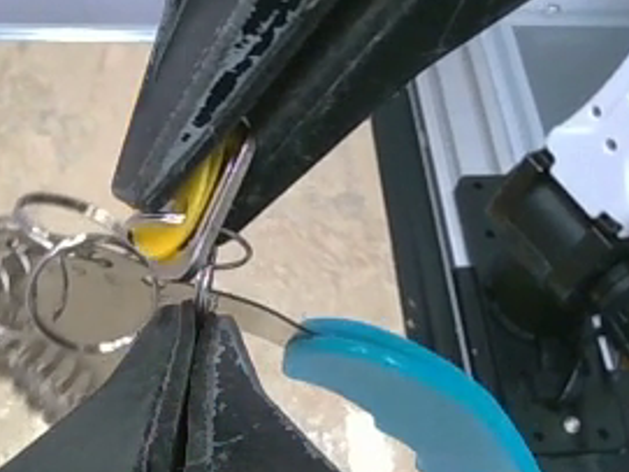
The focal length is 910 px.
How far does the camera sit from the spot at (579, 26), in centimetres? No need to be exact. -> Close to 76 cm.
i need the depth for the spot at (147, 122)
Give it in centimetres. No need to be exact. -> About 12 cm from the camera.
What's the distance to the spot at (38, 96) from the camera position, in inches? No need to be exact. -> It's roughly 26 in from the lens.
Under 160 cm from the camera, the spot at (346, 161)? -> Yes
